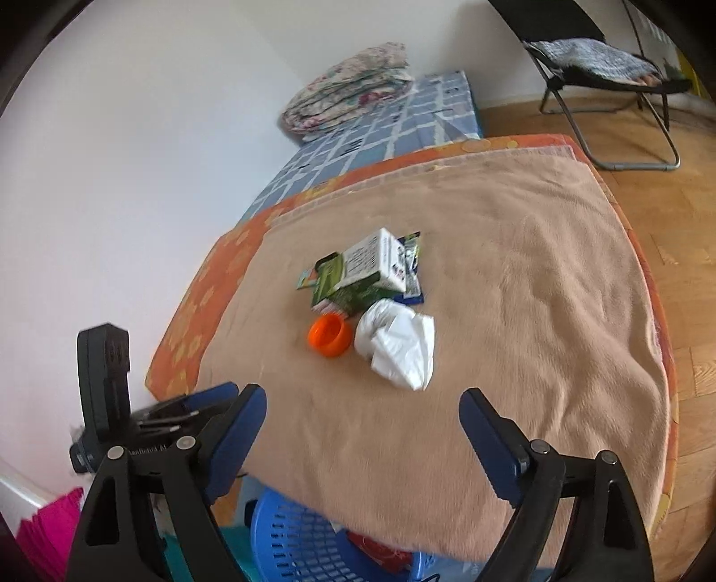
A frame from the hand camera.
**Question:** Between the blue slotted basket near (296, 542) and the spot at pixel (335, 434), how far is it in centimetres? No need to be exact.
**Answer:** 28 cm.

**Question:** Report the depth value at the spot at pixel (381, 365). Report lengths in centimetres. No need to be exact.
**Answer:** 23 cm.

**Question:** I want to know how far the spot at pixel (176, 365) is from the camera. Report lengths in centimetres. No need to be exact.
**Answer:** 58 cm.

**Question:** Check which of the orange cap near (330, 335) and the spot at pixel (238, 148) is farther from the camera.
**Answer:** The spot at pixel (238, 148).

